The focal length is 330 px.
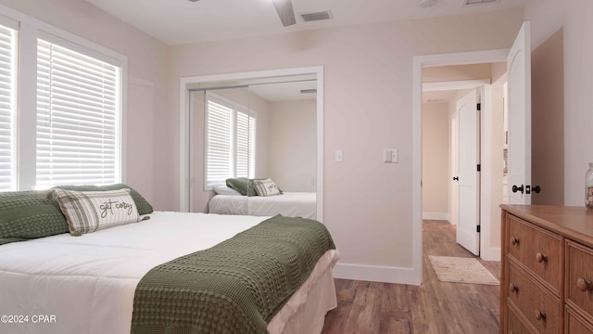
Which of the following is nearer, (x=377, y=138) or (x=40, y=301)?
(x=40, y=301)

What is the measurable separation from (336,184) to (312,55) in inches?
52.1

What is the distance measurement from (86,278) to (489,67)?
4.34 meters

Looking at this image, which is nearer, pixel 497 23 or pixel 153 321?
pixel 153 321

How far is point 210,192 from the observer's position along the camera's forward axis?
3785mm

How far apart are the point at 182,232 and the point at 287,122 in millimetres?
1844

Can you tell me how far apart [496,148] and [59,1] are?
453cm

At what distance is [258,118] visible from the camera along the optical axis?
143 inches

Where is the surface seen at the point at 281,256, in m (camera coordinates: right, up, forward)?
(-0.07, -0.41, 1.51)

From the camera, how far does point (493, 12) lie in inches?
113

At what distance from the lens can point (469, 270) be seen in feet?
11.3

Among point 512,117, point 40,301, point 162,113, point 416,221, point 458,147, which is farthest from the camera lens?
point 458,147

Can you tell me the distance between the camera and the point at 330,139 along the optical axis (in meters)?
3.28

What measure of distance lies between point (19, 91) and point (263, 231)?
1.95m

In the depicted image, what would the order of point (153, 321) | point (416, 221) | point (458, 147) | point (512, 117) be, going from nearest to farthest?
point (153, 321) → point (512, 117) → point (416, 221) → point (458, 147)

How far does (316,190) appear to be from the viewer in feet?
11.0

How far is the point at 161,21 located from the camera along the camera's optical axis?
317 centimetres

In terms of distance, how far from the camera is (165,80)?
3.74m

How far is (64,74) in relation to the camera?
2.60 metres

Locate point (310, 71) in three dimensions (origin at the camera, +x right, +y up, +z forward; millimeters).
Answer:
(145, 961, 3316)

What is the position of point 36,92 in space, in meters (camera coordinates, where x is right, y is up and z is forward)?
(-1.88, 0.54, 2.37)

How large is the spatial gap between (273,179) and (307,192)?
1.36 ft

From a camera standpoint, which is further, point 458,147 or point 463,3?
point 458,147
